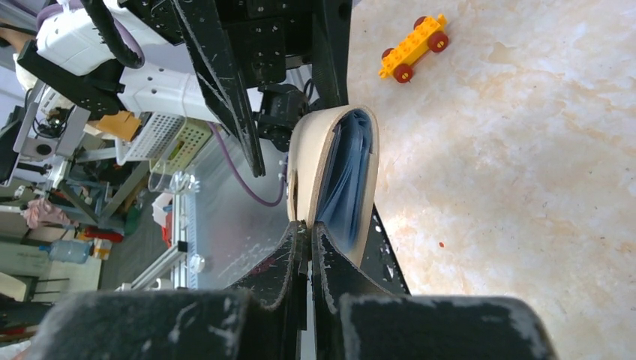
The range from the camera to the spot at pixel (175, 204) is 0.90 m.
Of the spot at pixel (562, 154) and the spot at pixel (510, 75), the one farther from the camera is the spot at pixel (510, 75).
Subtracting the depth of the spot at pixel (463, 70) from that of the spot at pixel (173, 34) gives -0.15 m.
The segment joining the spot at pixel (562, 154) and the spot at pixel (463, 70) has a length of 0.17 m.
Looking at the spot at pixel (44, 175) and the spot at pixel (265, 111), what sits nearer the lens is the spot at pixel (265, 111).
